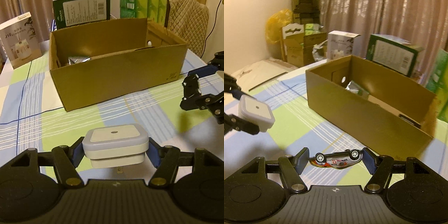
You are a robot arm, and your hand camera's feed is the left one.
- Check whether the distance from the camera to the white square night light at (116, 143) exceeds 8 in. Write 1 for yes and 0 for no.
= 0
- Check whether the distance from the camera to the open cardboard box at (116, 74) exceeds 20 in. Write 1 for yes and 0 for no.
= 0
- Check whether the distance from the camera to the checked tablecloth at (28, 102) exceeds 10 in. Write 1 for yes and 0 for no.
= 1
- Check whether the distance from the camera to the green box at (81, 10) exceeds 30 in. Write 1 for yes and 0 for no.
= 0
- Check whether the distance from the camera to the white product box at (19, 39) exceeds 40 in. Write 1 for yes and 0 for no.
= 0
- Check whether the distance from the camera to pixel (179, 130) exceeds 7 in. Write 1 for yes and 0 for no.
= 1
